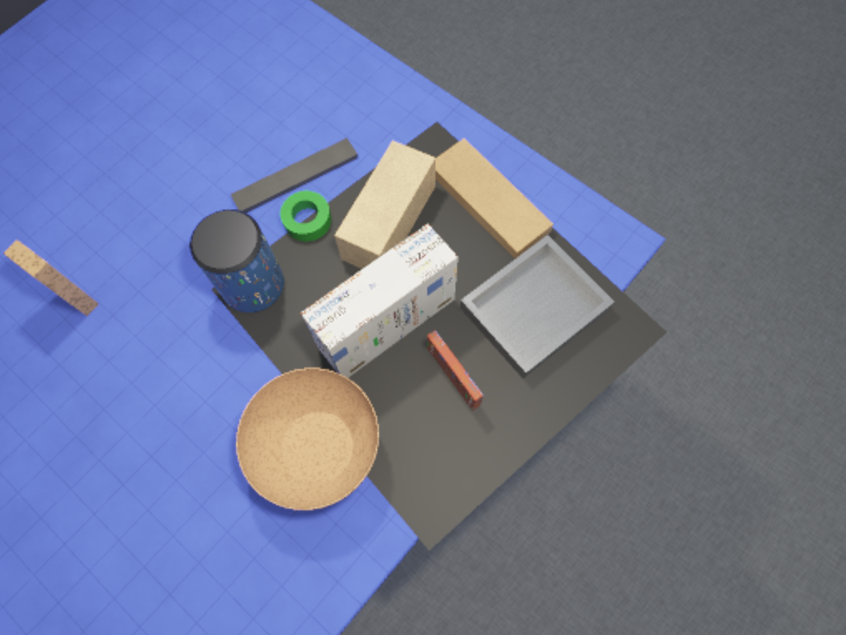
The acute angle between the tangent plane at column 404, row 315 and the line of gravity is 0°.
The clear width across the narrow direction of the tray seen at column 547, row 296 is 9.2 centimeters.
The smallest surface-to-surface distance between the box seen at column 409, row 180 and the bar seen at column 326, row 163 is 5.0 centimeters.
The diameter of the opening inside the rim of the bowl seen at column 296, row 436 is 13.8 centimeters.
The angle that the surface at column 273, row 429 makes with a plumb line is 43°.
